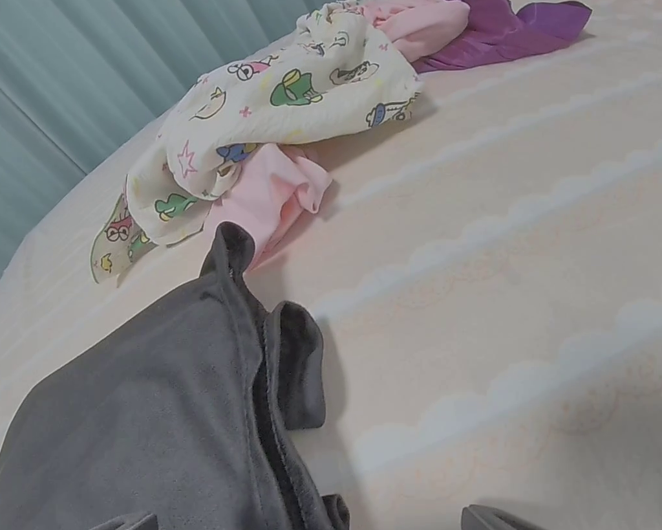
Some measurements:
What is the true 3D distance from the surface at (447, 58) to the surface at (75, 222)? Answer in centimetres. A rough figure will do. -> Looks like 75cm.
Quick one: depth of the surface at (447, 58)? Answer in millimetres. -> The depth is 319mm.
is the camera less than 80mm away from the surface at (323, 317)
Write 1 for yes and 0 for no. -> 0
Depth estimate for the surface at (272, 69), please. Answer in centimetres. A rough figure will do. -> Somewhere near 24cm.
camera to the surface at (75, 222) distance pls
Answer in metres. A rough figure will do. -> It's roughly 0.63m from the lens.
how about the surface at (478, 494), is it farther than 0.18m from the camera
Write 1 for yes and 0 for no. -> 0
